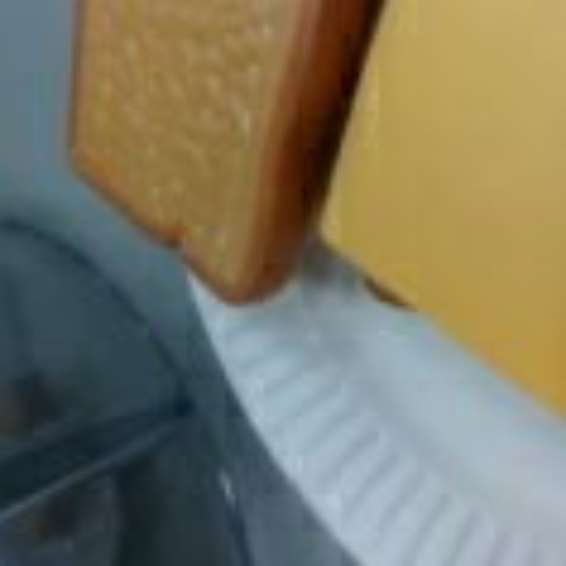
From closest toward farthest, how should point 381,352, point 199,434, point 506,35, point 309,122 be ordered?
point 506,35 → point 309,122 → point 381,352 → point 199,434

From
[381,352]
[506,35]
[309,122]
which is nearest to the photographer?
[506,35]

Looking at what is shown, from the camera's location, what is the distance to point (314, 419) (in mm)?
183

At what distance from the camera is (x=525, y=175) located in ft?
0.388

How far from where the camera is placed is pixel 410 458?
0.171m

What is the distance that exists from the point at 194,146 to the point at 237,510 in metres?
0.127

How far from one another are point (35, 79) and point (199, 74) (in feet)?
0.416

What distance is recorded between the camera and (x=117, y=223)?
25.3cm

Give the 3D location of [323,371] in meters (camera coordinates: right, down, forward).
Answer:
(0.010, 0.023, 0.183)

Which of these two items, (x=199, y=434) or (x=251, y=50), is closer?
(x=251, y=50)

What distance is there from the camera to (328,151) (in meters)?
0.149

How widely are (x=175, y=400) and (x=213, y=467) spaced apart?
0.026 metres

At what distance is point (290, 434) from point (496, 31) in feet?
0.361

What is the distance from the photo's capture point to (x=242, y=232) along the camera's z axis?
156mm

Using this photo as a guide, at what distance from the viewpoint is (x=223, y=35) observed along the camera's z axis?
0.489 feet

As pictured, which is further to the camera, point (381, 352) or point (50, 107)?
point (50, 107)

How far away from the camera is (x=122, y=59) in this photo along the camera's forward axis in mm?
177

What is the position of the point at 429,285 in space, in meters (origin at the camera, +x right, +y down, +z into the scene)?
(0.027, 0.000, 0.135)

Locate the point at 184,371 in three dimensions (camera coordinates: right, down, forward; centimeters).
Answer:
(-3.3, 3.0, 24.2)

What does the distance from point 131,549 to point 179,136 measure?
0.172 meters

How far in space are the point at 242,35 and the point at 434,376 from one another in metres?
0.086

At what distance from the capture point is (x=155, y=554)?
0.866ft
